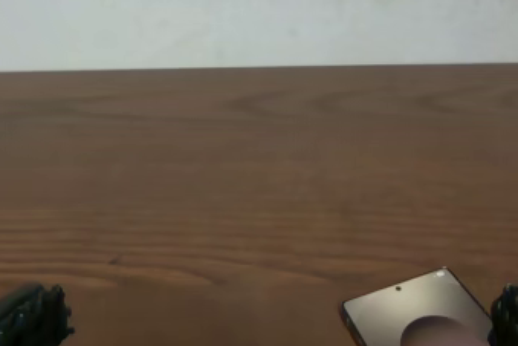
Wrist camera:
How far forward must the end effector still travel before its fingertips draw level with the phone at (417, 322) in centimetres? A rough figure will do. 14 centimetres
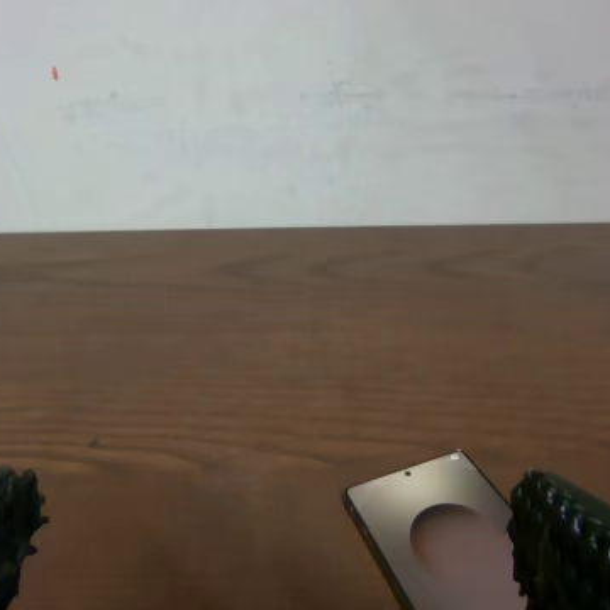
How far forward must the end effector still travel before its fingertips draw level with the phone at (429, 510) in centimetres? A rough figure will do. 14 centimetres
